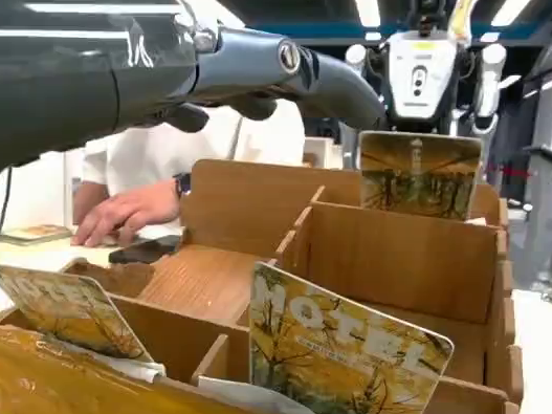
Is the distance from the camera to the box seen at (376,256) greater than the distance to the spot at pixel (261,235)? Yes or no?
No.

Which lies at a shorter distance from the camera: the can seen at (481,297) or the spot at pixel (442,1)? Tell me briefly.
I'd need a view that shows the can, and this one doesn't.

